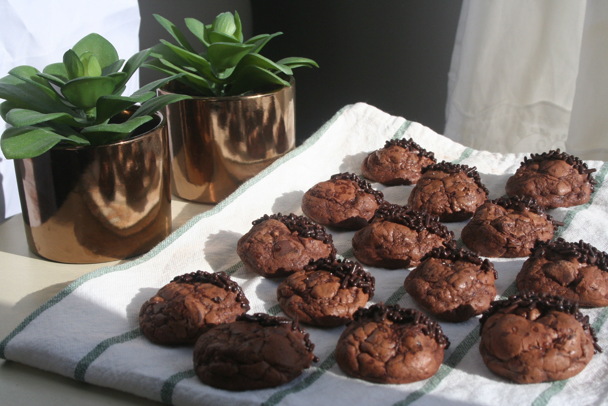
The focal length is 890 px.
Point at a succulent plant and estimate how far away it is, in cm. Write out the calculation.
Position in the image: (221, 58)
Edges: (152, 48), (318, 66)
Apparent span = √((318 − 152)² + (66 − 48)²) = 167 px
Actual span ≈ 11.9 cm
Distance from the camera = focal length × actual span ÷ apparent span = 890 × 11.9 ÷ 167 = 63.4 cm
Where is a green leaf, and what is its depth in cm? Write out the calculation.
Position in the image: (38, 118)
Edges: (6, 116), (85, 124)
Apparent span = √((85 − 6)² + (124 − 116)²) = 79 px
Actual span ≈ 4.5 cm
Distance from the camera = focal length × actual span ÷ apparent span = 890 × 4.5 ÷ 79 = 50.7 cm
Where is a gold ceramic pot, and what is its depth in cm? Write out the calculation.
Position in the image: (98, 197)
Edges: (25, 225), (169, 170)
Apparent span = √((169 − 25)² + (225 − 170)²) = 154 px
Actual span ≈ 9.7 cm
Distance from the camera = focal length × actual span ÷ apparent span = 890 × 9.7 ÷ 154 = 56.1 cm
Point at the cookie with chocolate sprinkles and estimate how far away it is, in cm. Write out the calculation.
Position in the image: (253, 353)
Edges: (194, 361), (313, 344)
Apparent span = √((313 − 194)² + (361 − 344)²) = 120 px
Actual span ≈ 6.2 cm
Distance from the camera = focal length × actual span ÷ apparent span = 890 × 6.2 ÷ 120 = 46.0 cm
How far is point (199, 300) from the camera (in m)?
0.497
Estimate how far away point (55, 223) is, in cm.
55.5
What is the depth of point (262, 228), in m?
0.571
